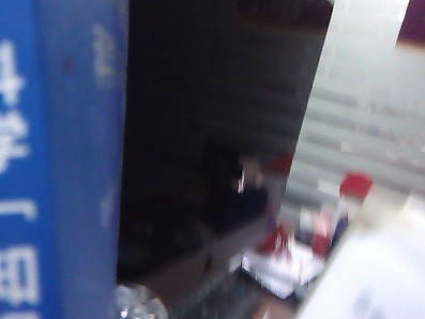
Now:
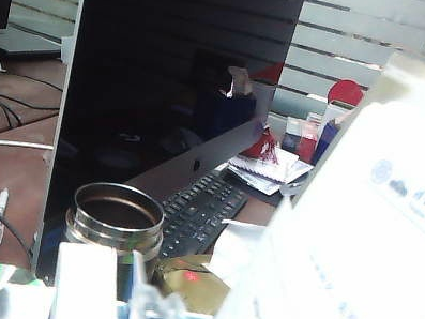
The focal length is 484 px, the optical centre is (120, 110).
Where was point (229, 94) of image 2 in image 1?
[240, 189]
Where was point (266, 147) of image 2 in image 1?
[279, 244]
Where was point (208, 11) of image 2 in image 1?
[216, 112]
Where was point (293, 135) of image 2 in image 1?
[307, 231]
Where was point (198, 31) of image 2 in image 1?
[208, 131]
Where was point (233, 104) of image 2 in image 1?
[244, 198]
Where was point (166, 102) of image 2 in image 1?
[178, 198]
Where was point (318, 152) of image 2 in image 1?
[333, 247]
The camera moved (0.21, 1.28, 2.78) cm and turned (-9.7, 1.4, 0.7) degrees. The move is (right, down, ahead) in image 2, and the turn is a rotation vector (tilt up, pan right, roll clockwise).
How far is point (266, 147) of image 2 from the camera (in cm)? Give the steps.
Match in image 1: (279, 244)
Lens distortion: small
Without the rotation = (279, 244) rotated by (9.7, -1.4, -0.7) degrees = (262, 156)
Shift in y = 156 - 147 = 9 px, too small to triangulate
Estimated depth: about 94.6 cm
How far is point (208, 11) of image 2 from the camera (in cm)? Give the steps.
Match in image 1: (216, 112)
Lens distortion: small
Without the rotation = (216, 112) rotated by (9.7, -1.4, -0.7) degrees = (205, 28)
Shift in y = 28 - 11 = 17 px
Pixels from centre = 28 - 110 = -82 px
Depth = (focal length * move down - pixels from centre * move ahead) / shift = (484 * 1.28 - (-82) * 2.78) / 17 = (619.52 - (-227.96)) / 17 = 847.48 / 17 = 49.9 cm
